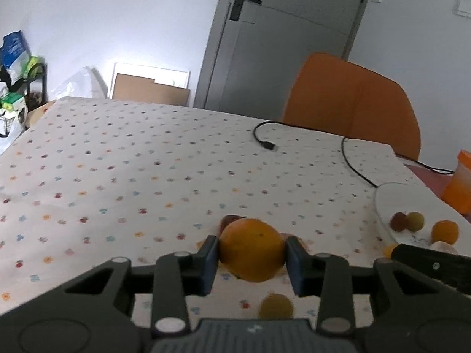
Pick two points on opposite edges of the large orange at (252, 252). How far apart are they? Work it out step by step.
Actual size ≈ 3.3 cm
Edge pixels: (252, 219), (252, 281)
Size in the image = 281 − 219 = 62 px
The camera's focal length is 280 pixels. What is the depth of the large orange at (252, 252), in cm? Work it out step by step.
Distance = focal length × actual size / size in the image = 280 × 3.3 / 62 = 14.9 cm
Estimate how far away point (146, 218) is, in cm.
24.2
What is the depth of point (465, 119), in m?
0.87
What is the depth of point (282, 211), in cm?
31.0
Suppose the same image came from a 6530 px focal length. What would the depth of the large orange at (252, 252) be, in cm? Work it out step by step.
Distance = focal length × actual size / size in the image = 6530 × 3.3 / 62 = 347.6 cm
